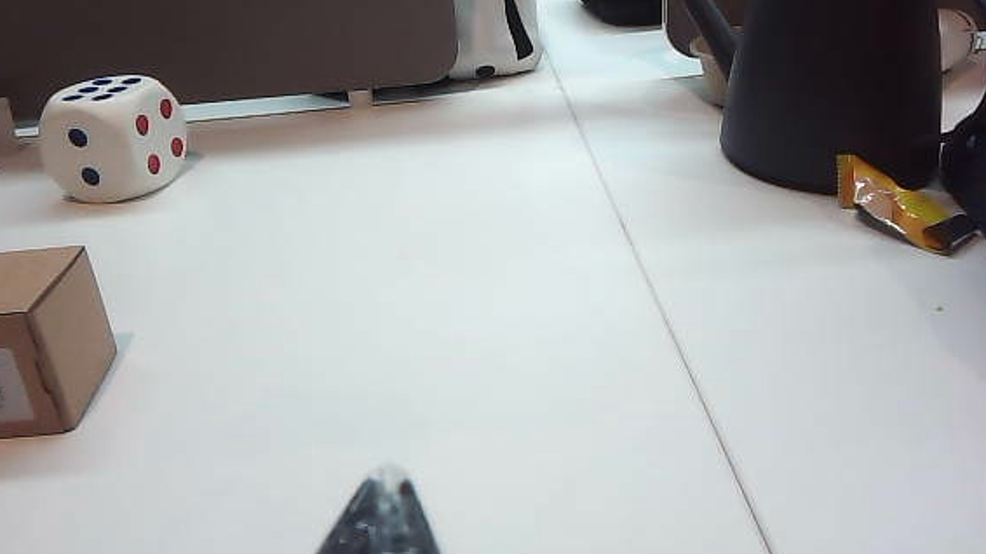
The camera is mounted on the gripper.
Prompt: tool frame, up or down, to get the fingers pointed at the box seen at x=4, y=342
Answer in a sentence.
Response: To aim directly at the box seen at x=4, y=342, the end effector must shift, in its own frame, down.

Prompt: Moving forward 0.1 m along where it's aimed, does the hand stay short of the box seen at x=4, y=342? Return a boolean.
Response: true

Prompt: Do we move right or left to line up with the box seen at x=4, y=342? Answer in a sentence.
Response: The lateral correction needed for the box seen at x=4, y=342 is to the left.

